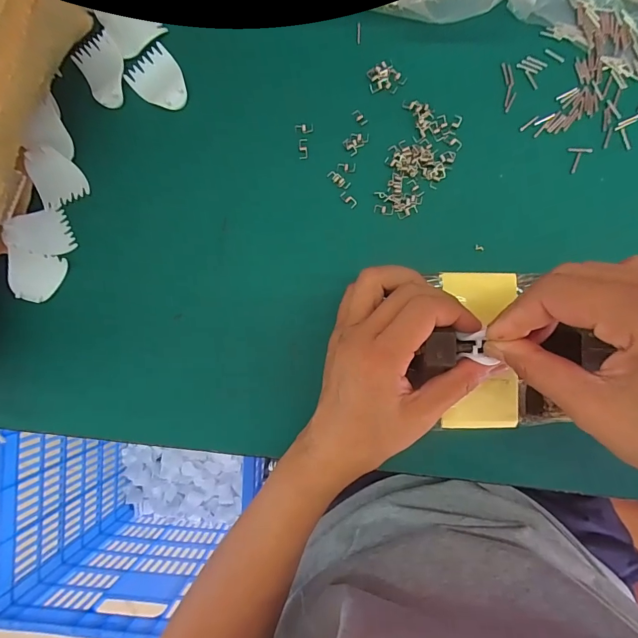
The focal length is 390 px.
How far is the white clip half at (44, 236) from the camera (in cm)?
30.5
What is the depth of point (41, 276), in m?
0.30
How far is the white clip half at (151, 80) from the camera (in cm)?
30.8
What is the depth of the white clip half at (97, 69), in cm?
30.9
